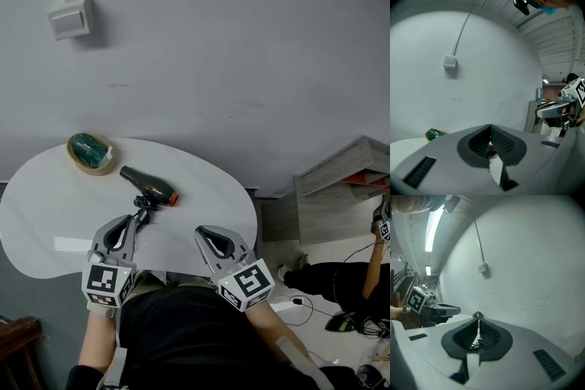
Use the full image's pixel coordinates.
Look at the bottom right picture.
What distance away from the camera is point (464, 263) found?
0.781 m

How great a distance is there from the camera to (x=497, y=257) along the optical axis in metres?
0.464

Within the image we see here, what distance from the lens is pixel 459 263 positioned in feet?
2.880

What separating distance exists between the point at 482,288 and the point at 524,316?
1.568 feet

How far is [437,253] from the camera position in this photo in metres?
1.340

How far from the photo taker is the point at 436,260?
1.659 meters

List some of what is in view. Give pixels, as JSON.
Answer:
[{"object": "cord", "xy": [479, 341]}]

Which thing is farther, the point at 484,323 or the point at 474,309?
the point at 474,309

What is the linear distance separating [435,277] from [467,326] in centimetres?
452.4

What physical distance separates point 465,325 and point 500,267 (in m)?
0.491

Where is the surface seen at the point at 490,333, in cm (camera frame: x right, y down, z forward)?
(0.6, 6.2, 7.6)

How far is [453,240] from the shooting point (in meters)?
0.989

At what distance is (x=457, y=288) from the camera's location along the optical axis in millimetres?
1053

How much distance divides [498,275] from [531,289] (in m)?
0.283

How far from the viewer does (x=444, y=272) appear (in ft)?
5.421

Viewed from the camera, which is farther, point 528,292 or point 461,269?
point 461,269

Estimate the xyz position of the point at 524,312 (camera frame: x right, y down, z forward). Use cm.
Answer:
(28.4, 15.5, 39.9)

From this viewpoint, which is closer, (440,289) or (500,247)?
(500,247)
